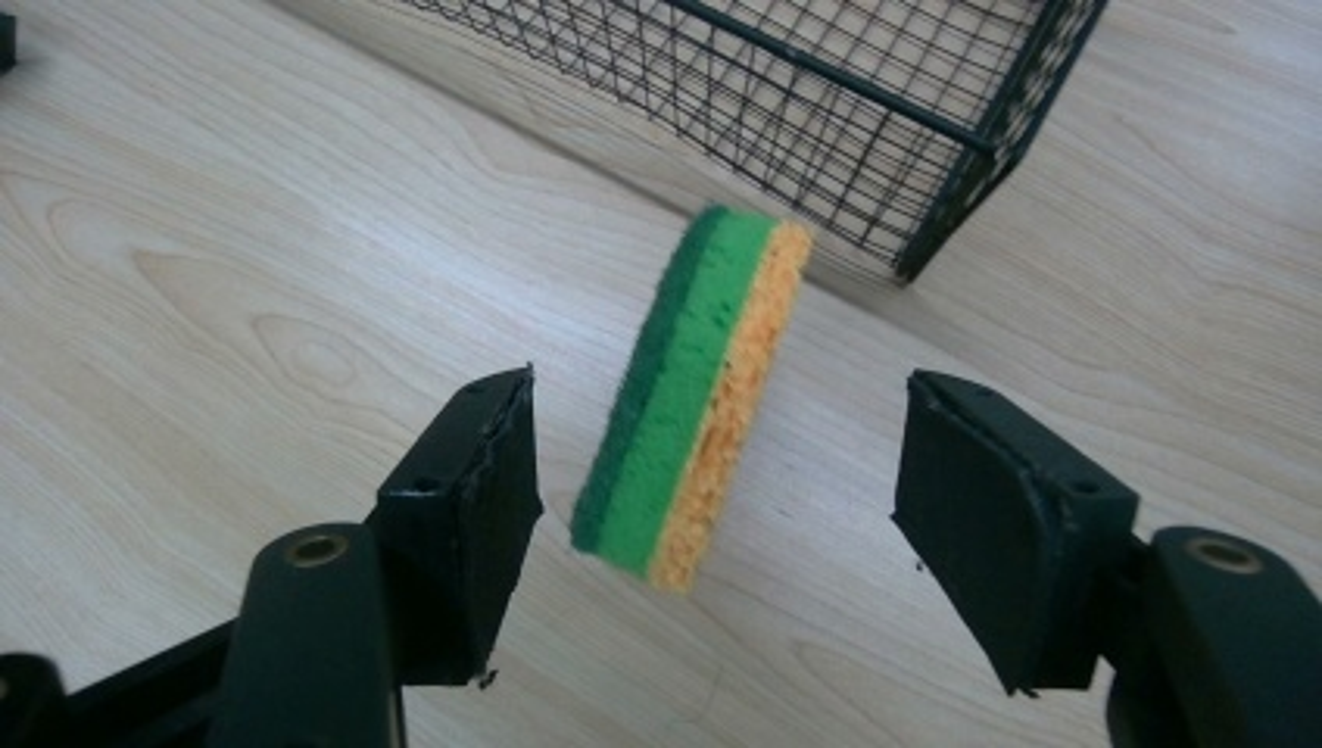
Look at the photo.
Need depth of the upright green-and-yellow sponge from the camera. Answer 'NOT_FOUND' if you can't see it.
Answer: Measured from the camera, the upright green-and-yellow sponge is 4.9 inches away.
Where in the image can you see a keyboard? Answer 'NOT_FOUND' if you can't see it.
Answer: NOT_FOUND
